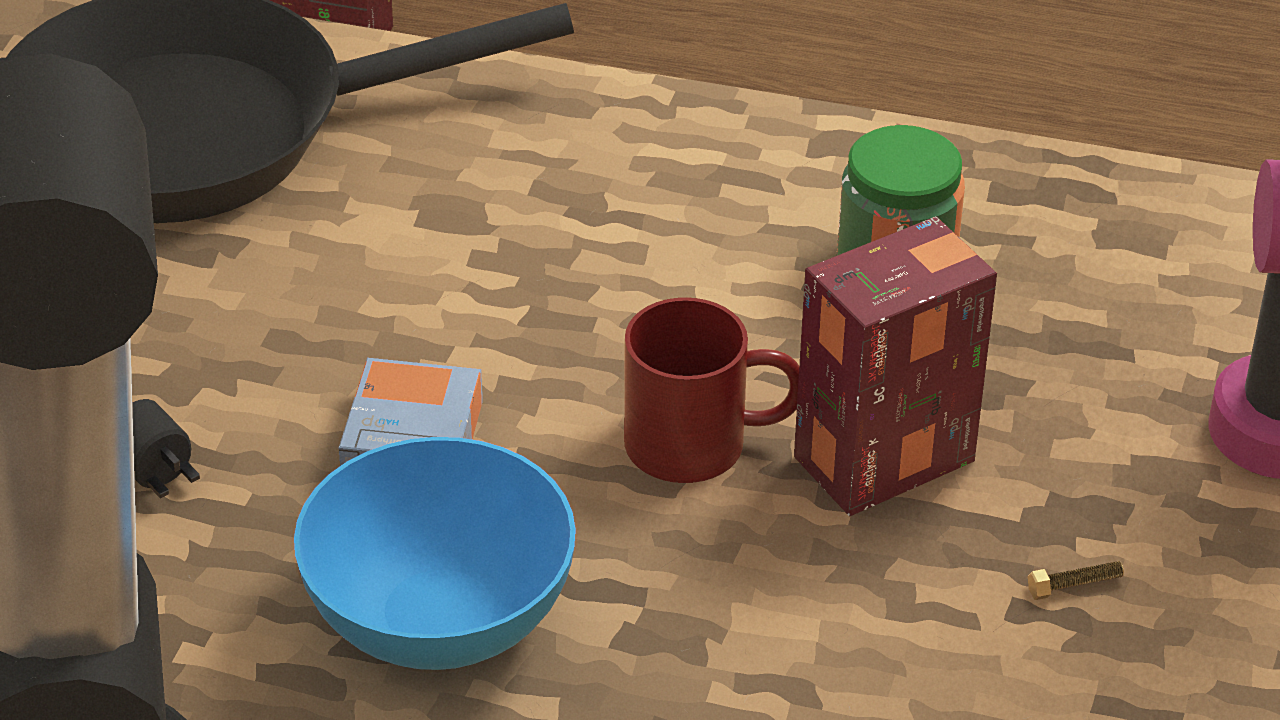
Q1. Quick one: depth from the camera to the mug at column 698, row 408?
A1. 1.7 meters

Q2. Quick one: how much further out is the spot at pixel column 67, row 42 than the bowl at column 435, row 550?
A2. 0.3 meters

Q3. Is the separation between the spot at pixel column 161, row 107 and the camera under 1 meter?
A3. no

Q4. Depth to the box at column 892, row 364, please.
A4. 1.7 meters

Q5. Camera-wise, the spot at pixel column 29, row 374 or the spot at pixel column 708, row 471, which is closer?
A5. the spot at pixel column 29, row 374

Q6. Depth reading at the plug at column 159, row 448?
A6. 1.8 meters

